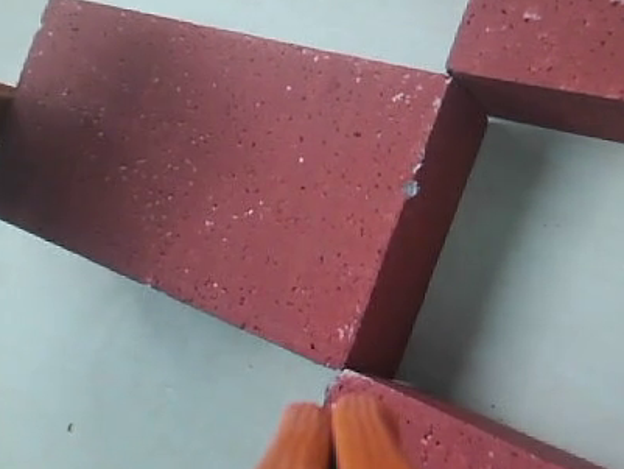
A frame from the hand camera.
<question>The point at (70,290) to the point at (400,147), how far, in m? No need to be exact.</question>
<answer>0.23 m</answer>
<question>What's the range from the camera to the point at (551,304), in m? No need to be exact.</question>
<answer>0.30 m</answer>
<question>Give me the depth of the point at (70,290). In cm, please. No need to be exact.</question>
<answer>43 cm</answer>
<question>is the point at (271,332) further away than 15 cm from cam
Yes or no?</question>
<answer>yes</answer>
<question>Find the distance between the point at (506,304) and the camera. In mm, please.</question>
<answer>305 mm</answer>
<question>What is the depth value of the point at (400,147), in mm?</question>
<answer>291 mm</answer>
